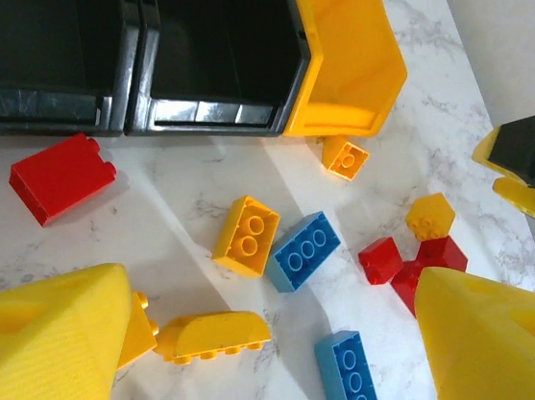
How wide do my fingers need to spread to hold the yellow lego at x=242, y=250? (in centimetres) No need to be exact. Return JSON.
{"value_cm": 3}
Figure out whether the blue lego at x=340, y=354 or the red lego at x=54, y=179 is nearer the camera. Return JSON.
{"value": "red lego"}
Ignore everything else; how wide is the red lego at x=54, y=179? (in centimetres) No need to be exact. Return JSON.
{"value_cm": 3}
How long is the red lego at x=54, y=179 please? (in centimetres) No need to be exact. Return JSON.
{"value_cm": 5}
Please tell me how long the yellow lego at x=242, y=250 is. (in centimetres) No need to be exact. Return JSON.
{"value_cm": 5}
